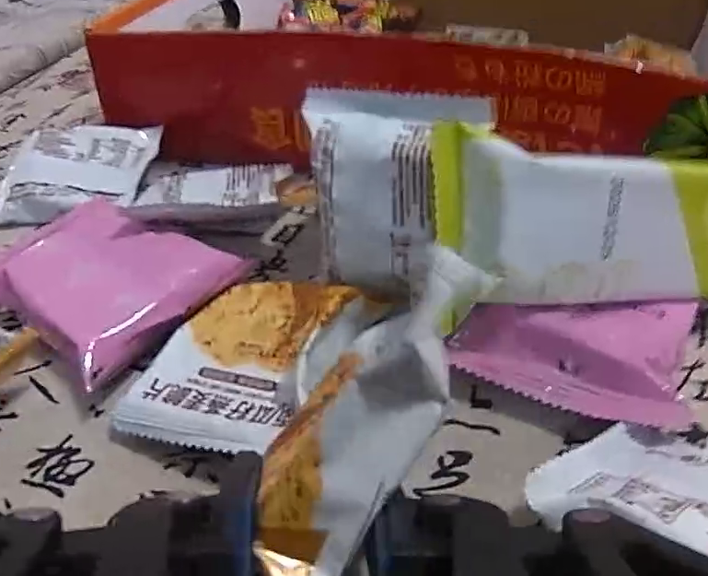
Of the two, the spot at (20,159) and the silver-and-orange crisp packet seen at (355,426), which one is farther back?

spot at (20,159)

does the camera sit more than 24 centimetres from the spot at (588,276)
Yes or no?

no

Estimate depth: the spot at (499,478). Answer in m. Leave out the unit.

0.176

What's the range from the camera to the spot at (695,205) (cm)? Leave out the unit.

18.5

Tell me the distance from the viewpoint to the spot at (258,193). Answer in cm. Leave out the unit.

26.2

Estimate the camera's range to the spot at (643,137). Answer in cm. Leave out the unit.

24.3

